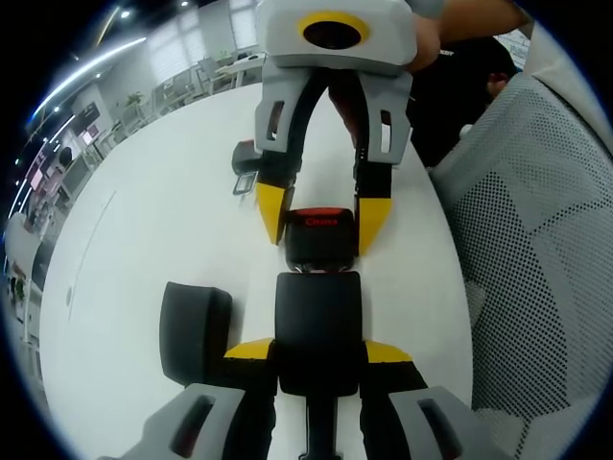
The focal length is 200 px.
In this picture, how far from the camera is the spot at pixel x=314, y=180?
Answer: About 8.0 in
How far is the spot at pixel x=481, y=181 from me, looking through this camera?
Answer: About 5.6 in
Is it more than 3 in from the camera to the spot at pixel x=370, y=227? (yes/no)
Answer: Yes
